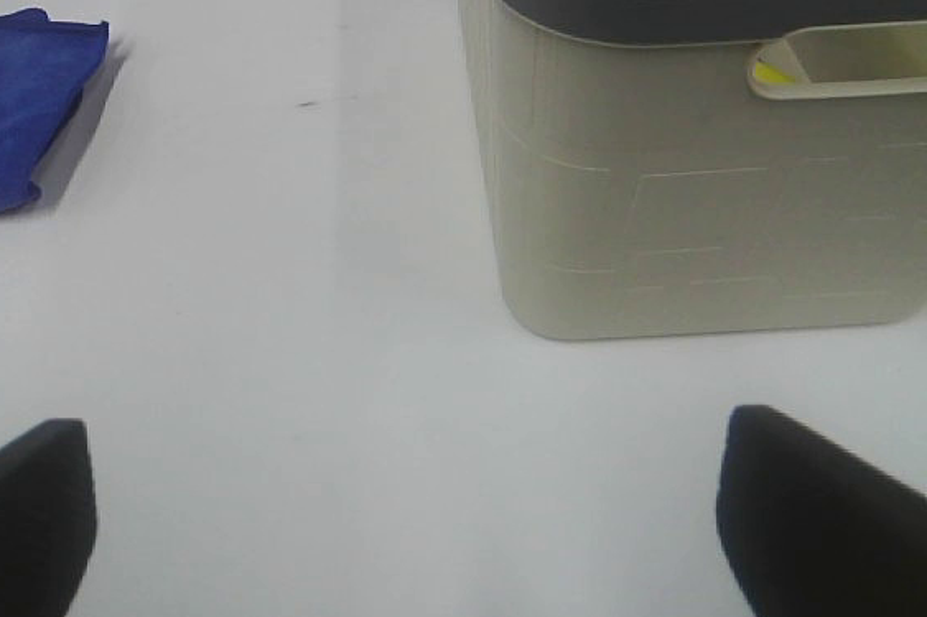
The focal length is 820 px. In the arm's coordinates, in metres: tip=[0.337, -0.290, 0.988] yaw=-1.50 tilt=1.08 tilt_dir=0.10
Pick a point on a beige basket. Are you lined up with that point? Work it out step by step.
Beige basket: pixel (679, 170)
Spot straight below the gripper: below the picture
Error right in the picture ≈ 0.106 m
Error up in the picture ≈ 0.175 m
Picture right, in the arm's axes = (cos(yaw), sin(yaw)) = (cos(-1.50), sin(-1.50)) = (0.071, -0.997)
Picture up, in the arm's axes = (-sin(yaw), cos(yaw)) = (0.997, 0.071)
Move = error right × picture right + error up × picture up = 0.106 × (0.071, -0.997) + 0.175 × (0.997, 0.071) = (0.182, -0.093) m
Goal = tip + move = (0.337, -0.290) + (0.182, -0.093) = (0.519, -0.383) m
Distance to move = √(0.182² + (-0.093)²) = 0.204 m
Lined up (within 0.02 m)? 0.204 ≥ 0.02, so no
